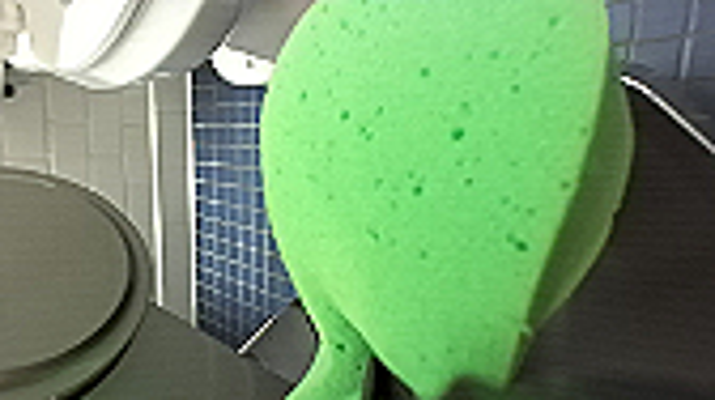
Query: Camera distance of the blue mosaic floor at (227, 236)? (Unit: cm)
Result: The blue mosaic floor at (227, 236) sits about 105.8 cm away.
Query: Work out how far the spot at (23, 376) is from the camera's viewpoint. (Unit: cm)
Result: Depth: 16.4 cm.
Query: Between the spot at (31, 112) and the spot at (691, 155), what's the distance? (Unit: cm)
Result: I get 112.6 cm.
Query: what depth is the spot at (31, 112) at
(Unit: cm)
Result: The camera is 83.5 cm from the spot at (31, 112).
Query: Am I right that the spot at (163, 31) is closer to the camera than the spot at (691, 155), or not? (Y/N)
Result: N
